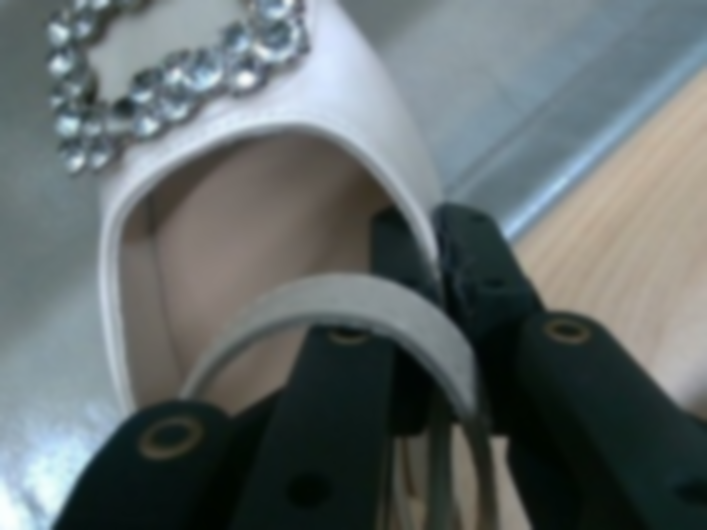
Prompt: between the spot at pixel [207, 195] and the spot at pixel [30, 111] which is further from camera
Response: spot at pixel [30, 111]

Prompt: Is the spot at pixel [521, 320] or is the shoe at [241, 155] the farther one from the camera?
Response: shoe at [241, 155]

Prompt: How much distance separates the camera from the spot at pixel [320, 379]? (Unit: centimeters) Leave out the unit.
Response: 7.0

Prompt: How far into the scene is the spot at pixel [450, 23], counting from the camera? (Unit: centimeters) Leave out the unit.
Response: 19.4

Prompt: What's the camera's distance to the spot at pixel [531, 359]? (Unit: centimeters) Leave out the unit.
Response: 7.2

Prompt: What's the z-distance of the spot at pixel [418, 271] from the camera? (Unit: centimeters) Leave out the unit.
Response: 9.8

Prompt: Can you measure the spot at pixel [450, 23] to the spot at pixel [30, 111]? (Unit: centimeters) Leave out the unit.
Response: 16.1

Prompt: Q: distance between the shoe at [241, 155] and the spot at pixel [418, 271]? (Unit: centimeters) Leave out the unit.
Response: 9.3

